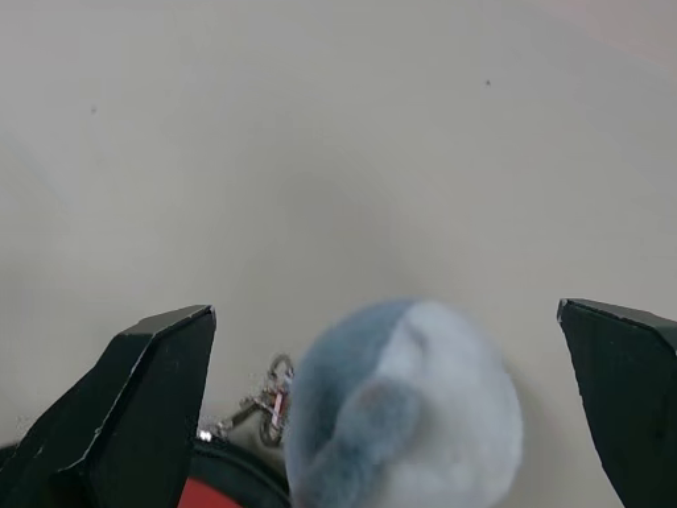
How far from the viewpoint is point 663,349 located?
73 mm

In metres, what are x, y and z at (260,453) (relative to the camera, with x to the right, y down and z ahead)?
(-0.027, 0.068, 0.176)

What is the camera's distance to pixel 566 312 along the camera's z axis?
0.330ft

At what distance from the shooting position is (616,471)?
0.082 metres

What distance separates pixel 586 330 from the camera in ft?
0.307

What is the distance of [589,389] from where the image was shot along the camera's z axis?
0.299 feet

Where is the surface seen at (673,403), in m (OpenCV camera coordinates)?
(0.045, 0.020, 0.070)

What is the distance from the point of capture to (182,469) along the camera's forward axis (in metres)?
0.081

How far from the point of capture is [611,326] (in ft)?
0.283

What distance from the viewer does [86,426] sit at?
0.198 feet

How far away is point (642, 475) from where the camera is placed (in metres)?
0.076

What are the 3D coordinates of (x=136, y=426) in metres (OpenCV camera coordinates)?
(-0.026, 0.022, 0.066)
